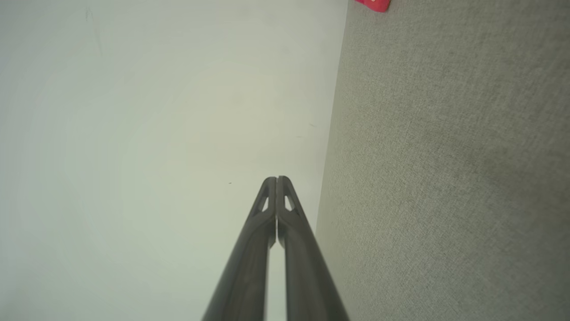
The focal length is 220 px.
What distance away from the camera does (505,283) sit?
4.61 inches

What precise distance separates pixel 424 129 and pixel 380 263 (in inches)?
5.79

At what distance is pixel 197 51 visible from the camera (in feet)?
1.661

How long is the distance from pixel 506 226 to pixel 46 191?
0.923 m

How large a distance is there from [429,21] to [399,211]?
16.2 centimetres

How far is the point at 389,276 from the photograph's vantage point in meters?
0.224

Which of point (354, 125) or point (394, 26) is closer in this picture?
point (394, 26)

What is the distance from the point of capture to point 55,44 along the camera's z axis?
457 millimetres

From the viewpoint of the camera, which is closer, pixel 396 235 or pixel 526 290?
pixel 526 290

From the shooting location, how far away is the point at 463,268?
143mm

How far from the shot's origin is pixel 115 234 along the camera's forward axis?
690 mm

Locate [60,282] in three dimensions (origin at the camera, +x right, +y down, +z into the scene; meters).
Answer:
(-0.790, 0.372, 0.732)

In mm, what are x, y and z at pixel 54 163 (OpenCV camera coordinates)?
(-616, -37, 563)

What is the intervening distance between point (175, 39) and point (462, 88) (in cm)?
56.6

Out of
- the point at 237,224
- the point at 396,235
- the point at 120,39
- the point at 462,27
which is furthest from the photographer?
the point at 237,224

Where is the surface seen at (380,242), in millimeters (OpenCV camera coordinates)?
(106, 71, 240)

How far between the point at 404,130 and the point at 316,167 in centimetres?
45.7

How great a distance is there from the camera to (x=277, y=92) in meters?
0.554

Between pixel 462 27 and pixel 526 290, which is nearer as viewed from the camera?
pixel 526 290

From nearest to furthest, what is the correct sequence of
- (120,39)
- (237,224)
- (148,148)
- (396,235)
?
(396,235)
(120,39)
(148,148)
(237,224)

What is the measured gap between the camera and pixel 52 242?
0.661 metres

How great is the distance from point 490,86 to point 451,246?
0.107 metres

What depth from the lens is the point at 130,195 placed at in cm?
65.3
